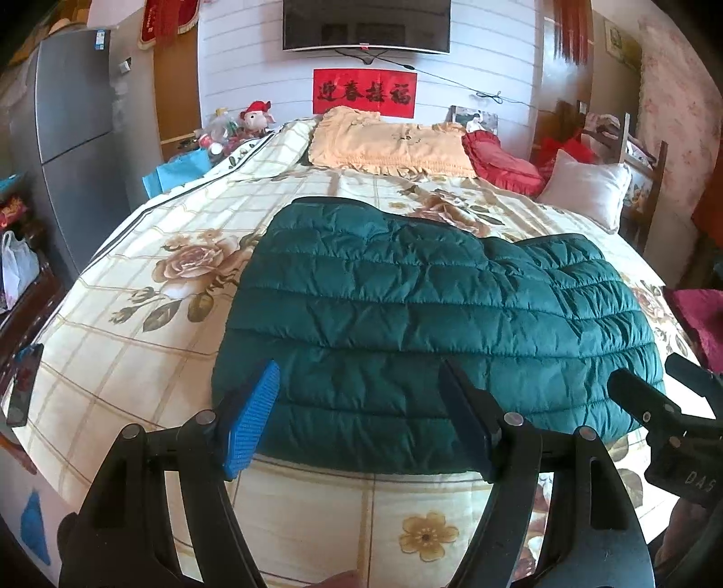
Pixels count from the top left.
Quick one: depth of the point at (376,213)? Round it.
11 in
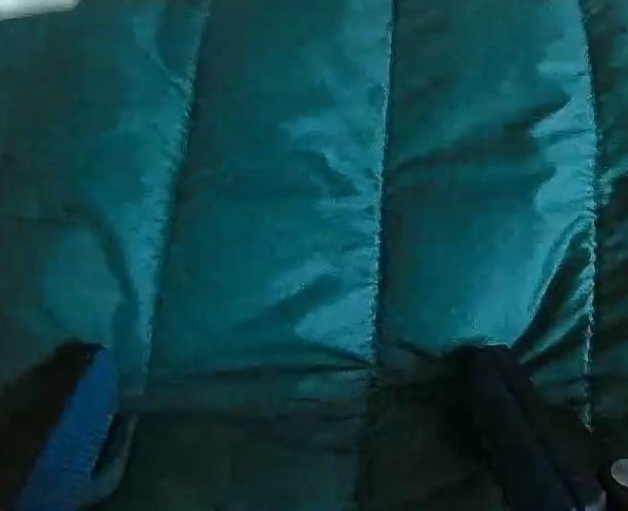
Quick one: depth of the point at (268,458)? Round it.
5 in
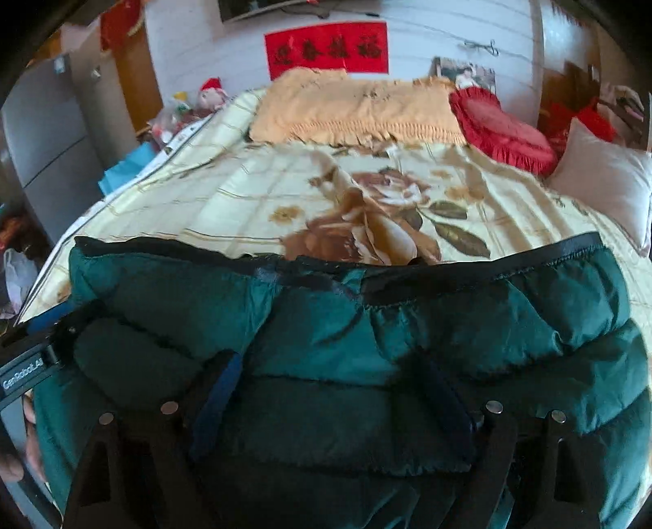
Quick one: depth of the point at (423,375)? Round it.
4 in
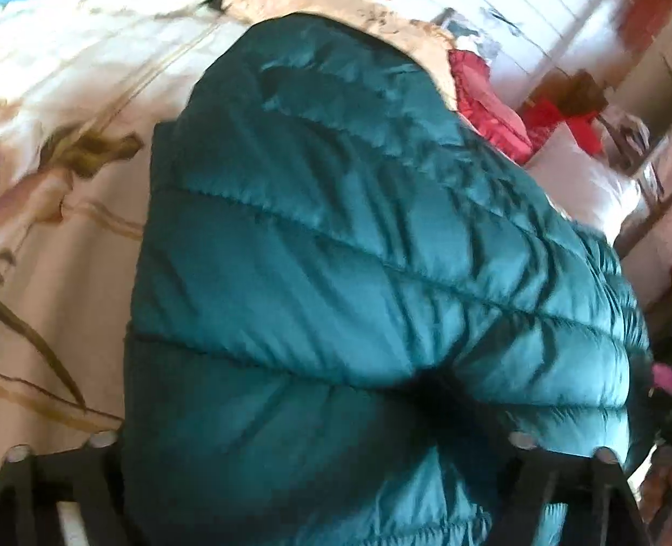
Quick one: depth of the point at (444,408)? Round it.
4 in
